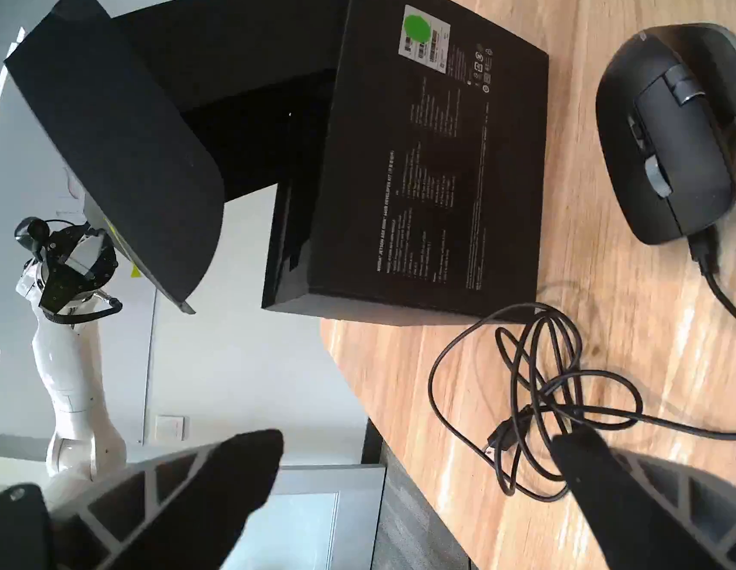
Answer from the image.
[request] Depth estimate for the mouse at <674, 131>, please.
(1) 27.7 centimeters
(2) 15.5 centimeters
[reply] 2
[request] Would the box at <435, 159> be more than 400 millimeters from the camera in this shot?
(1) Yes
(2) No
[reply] 2
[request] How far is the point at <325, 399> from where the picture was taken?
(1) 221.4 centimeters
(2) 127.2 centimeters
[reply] 1
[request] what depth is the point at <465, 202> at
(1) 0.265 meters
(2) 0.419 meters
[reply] 1
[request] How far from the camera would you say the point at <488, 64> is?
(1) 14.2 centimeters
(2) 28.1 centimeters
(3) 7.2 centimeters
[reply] 2
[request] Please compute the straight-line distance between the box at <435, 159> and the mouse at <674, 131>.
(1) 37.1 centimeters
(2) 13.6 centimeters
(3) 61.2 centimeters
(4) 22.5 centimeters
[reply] 2
